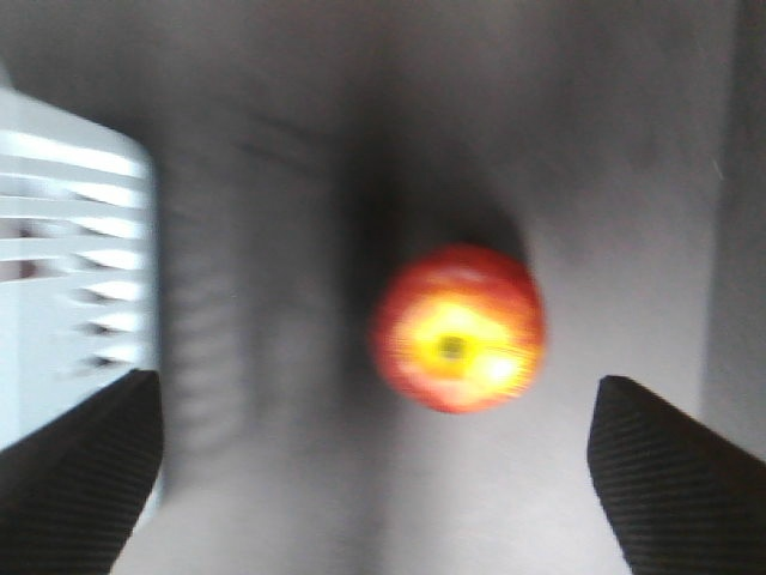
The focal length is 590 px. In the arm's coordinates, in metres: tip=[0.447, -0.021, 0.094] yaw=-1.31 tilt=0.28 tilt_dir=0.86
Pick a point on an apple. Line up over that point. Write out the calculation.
Apple: pixel (459, 322)
Where the gripper would land: (432, 303)
Offset right in the image ≈ 0.011 m
Offset up in the image ≈ -0.007 m
Image right, in the arm's axes = (cos(yaw), sin(yaw)) = (cos(-1.31), sin(-1.31)) = (0.258, -0.966)
Image up, in the arm's axes = (-sin(yaw), cos(yaw)) = (0.966, 0.258)
Move = offset right · image right + offset up · image up = 0.011 · (0.258, -0.966) + (-0.007) · (0.966, 0.258) = (-0.004, -0.012) m
New position = tip + move = (0.447, -0.021) + (-0.004, -0.012) = (0.443, -0.033) m
Distance to move = √((-0.004)² + (-0.012)²) = 0.013 m
Lined up before moving (within 0.02 m)? 0.013 < 0.02, so yes
